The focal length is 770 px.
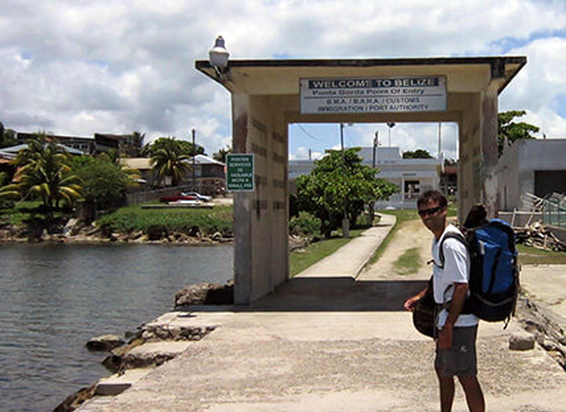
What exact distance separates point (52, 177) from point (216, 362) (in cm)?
5504

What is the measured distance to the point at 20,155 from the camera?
64441 mm

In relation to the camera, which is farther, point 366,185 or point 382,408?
point 366,185

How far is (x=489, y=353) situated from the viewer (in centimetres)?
810

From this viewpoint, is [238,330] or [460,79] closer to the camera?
[238,330]

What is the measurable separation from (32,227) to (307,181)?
27.9 metres

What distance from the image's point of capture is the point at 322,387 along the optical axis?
684 centimetres

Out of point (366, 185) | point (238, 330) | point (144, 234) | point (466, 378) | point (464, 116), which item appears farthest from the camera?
point (144, 234)

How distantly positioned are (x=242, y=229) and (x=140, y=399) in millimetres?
5313

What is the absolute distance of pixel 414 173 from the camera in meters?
63.6

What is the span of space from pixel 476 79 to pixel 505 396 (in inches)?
255

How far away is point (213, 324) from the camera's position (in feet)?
33.2

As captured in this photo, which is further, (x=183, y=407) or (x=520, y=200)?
(x=520, y=200)

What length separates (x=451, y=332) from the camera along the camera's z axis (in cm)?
482

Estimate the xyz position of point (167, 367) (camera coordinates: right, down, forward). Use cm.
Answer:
(-116, 163, 779)

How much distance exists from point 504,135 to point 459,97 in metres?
44.1

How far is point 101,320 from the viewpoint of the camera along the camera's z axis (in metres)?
18.1

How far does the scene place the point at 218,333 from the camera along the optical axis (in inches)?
374

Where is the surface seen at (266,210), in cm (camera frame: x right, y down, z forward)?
(-28, 8, 1331)

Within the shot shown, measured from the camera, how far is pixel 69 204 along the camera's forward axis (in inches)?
2413

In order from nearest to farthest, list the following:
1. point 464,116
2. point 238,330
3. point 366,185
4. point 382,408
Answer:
point 382,408 → point 238,330 → point 464,116 → point 366,185

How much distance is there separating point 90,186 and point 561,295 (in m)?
49.3

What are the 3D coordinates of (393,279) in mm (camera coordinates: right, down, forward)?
(2374, 1575, 16487)
